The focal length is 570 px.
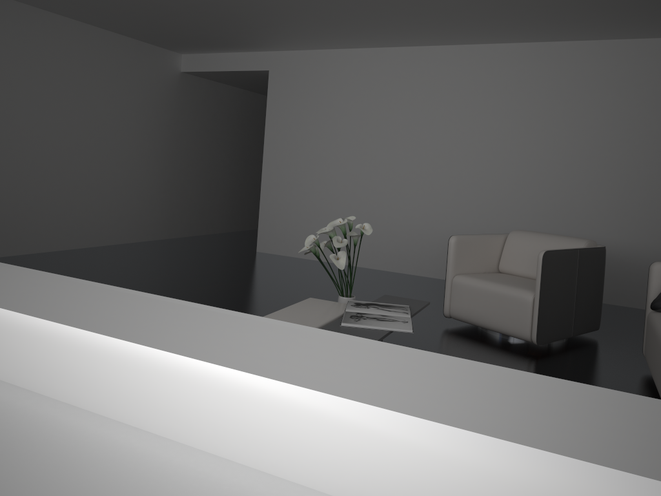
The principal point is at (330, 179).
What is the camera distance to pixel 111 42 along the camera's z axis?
6.60m

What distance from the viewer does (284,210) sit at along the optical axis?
6929 millimetres

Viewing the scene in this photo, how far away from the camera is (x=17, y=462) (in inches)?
13.9

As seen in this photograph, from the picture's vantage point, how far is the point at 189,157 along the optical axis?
7.96 metres

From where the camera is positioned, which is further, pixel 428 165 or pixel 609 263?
pixel 428 165

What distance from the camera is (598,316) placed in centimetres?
410

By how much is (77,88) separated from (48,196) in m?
1.21

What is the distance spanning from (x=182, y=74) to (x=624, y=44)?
533 cm

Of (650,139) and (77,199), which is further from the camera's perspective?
(77,199)

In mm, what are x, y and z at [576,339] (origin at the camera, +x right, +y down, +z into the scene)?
(1746, 1131, 4030)

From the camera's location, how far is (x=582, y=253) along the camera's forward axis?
391cm

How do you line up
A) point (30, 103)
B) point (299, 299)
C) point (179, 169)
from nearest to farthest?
point (299, 299) < point (30, 103) < point (179, 169)

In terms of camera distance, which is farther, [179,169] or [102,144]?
[179,169]

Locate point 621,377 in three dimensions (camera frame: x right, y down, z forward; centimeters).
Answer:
(167, 114, 327)

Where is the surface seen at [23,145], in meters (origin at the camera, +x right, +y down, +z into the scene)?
(-3.07, -0.34, 5.69)

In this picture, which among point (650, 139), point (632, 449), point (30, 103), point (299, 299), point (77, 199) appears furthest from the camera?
point (77, 199)

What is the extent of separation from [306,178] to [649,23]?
12.6ft

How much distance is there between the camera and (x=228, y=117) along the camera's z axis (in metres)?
8.71

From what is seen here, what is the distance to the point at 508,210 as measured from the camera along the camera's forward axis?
578 centimetres

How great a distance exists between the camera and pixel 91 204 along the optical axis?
6498mm

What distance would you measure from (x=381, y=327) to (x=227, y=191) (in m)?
6.34

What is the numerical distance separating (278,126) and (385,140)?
142cm

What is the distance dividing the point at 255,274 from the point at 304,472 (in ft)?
17.5
